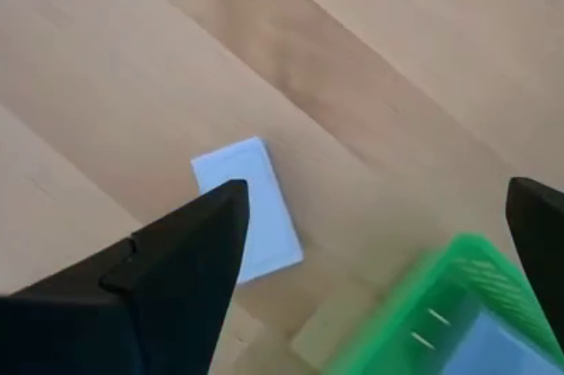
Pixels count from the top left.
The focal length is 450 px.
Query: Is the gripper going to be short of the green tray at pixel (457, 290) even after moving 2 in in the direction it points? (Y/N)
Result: Y.
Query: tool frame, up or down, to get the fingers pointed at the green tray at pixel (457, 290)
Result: You'd move down.
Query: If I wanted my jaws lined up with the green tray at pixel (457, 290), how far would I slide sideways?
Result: 46 mm to the right, roughly.
